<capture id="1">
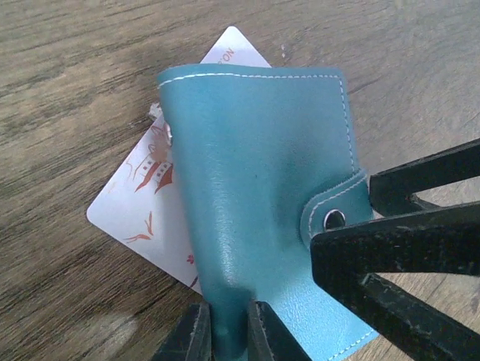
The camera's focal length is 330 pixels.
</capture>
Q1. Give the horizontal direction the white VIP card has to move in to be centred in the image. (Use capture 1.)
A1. Right.

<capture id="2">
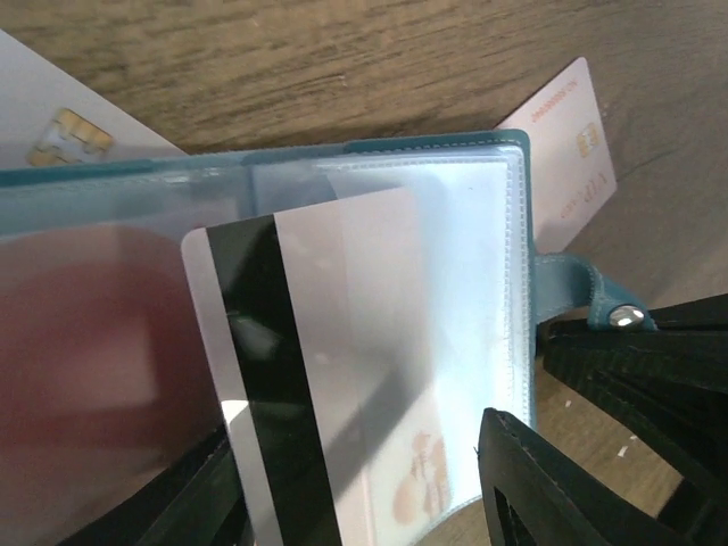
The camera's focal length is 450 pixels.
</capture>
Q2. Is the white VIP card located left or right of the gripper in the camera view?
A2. Right.

